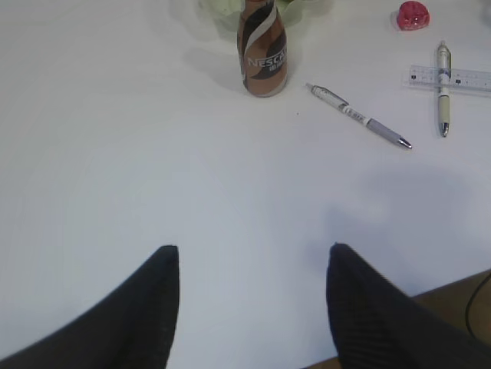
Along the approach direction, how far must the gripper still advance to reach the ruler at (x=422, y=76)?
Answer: 37.3 centimeters
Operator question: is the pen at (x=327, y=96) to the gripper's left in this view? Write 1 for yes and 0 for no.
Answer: 0
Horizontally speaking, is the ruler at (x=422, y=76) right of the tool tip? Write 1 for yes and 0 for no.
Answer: 1
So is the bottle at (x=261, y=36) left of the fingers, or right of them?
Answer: right
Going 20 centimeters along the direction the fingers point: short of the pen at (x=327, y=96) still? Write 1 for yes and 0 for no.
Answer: 1
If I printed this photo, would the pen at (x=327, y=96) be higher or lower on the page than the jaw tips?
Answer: higher
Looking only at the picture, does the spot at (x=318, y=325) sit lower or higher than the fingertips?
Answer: lower
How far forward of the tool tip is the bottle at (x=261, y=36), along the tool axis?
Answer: 32.7 centimeters
